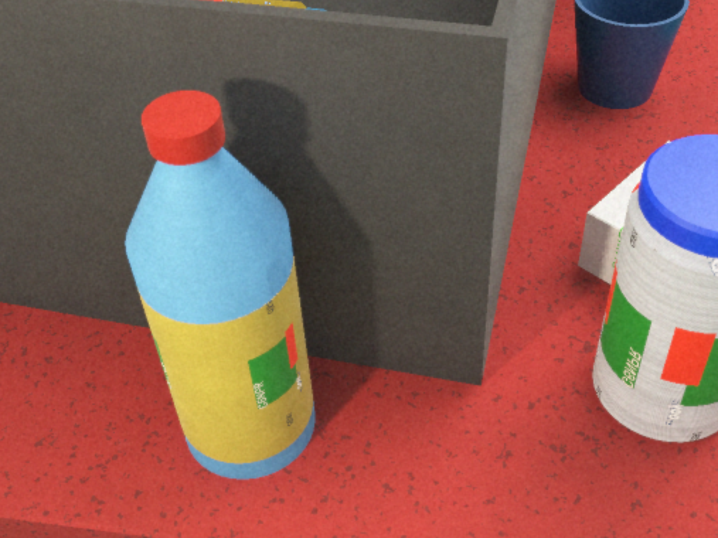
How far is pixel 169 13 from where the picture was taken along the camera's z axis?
381 mm

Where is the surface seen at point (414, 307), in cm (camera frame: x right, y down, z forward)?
(2.8, 2.0, 47.7)

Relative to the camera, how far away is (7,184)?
0.486m

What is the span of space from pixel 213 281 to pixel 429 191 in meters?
0.107

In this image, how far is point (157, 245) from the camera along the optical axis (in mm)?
372

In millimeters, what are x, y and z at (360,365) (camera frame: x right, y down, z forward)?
(1, 54, 523)

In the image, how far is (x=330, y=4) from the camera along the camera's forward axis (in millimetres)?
781

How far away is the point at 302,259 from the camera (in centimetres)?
47.1

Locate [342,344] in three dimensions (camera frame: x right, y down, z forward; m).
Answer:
(-0.009, 0.041, 0.515)

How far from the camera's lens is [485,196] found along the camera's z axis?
410 millimetres

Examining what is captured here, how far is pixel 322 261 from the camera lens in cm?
46.8

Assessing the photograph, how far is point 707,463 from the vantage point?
0.471 metres

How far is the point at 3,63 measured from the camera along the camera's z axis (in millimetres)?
424
